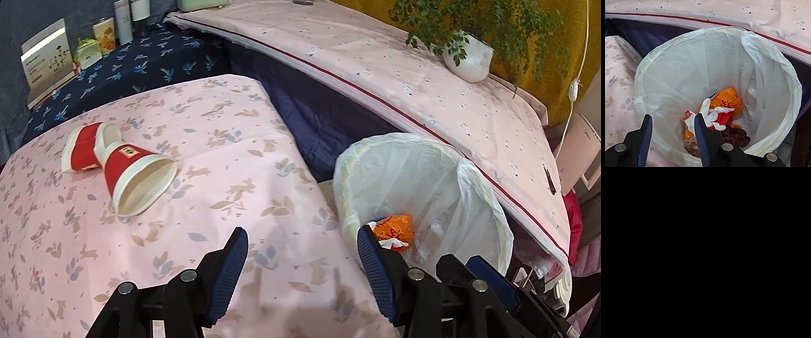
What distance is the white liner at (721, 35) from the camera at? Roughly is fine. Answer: 11 inches
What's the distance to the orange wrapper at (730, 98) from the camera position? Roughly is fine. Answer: 15 inches
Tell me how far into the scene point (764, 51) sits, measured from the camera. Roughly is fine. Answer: 10 inches
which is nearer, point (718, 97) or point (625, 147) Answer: Point (625, 147)
